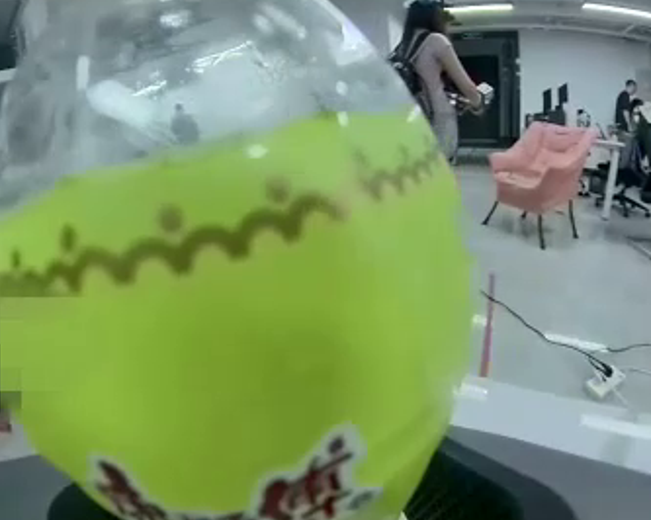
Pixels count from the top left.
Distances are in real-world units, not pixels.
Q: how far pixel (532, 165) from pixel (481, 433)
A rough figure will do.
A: around 8 feet
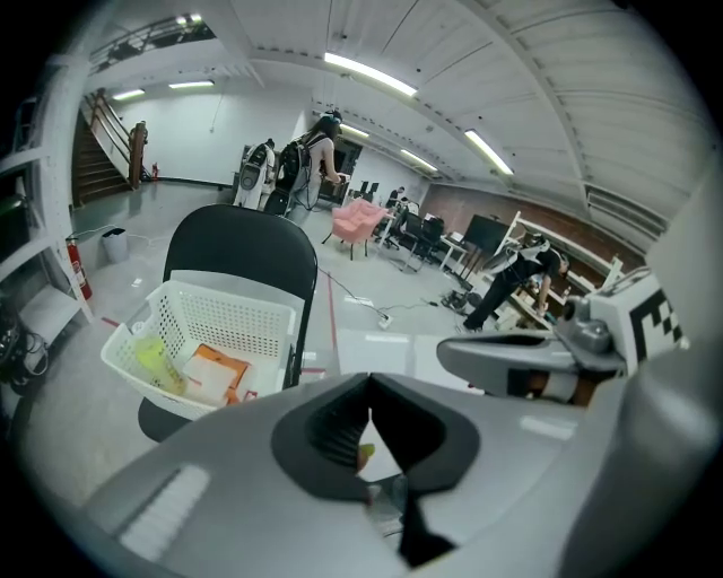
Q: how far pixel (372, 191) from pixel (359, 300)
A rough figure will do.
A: around 9 feet
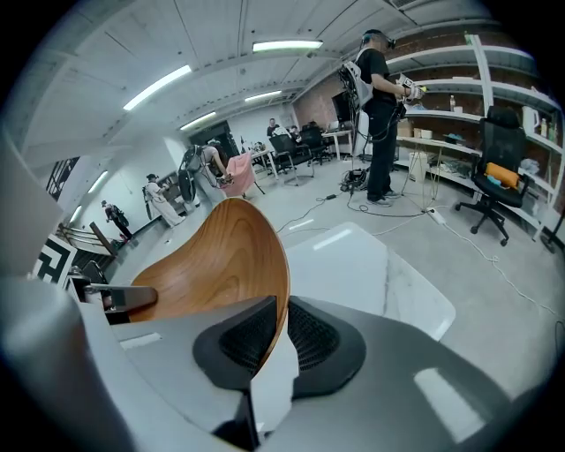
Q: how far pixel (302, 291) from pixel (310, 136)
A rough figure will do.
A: around 13 feet
